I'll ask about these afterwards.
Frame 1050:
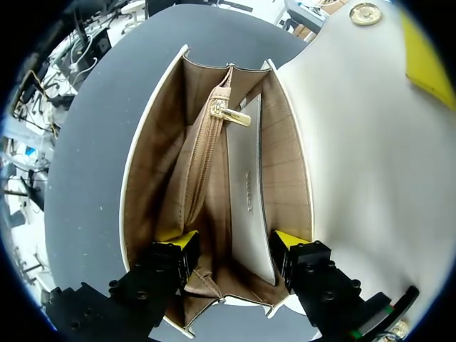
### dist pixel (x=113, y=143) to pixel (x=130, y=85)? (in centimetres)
10.1 centimeters

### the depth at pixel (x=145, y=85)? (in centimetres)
16.8 centimeters

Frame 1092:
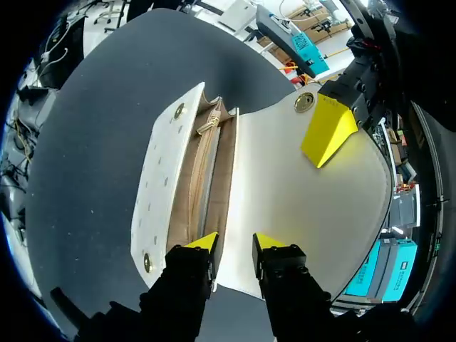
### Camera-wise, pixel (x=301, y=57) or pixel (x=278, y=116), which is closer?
pixel (x=278, y=116)

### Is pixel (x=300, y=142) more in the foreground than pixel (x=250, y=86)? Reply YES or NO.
YES

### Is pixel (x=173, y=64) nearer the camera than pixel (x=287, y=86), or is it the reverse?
pixel (x=173, y=64)

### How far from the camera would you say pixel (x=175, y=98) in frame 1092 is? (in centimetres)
23.4 centimeters

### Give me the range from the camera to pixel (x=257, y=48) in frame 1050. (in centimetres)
24.3 centimeters

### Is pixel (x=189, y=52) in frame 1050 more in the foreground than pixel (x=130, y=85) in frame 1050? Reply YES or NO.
NO

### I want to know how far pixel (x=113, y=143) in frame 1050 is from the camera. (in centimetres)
14.8 centimeters

